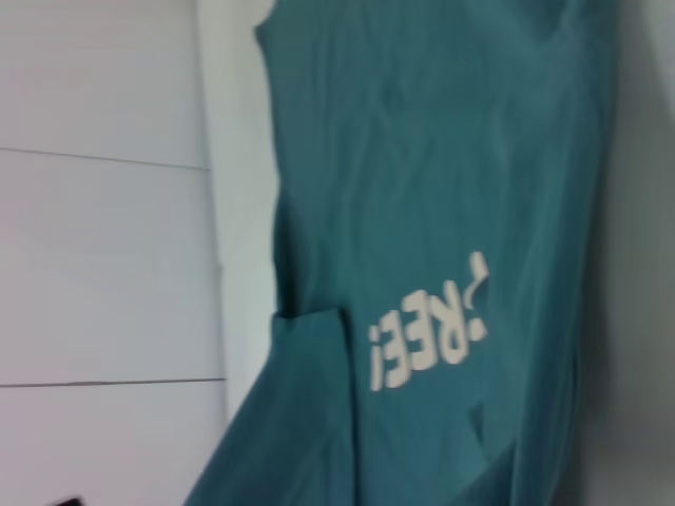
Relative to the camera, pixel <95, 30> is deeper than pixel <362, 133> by 29.5 inches.
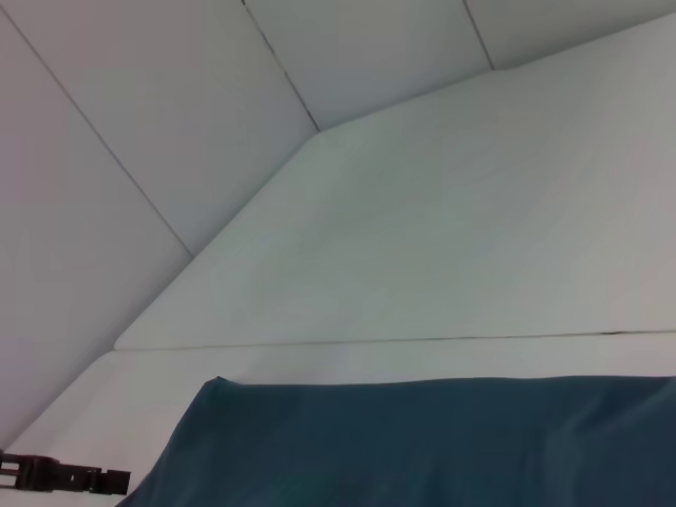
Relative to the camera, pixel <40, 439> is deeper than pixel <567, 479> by 17.8 inches.
